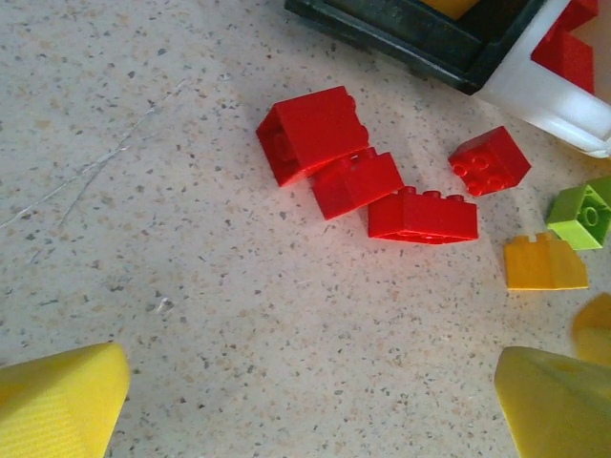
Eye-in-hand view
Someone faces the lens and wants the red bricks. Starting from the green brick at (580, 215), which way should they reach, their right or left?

right

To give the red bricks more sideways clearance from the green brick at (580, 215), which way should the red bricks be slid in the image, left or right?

left

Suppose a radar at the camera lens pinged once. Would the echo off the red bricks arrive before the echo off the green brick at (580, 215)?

yes

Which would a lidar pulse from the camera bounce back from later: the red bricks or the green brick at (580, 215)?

the green brick

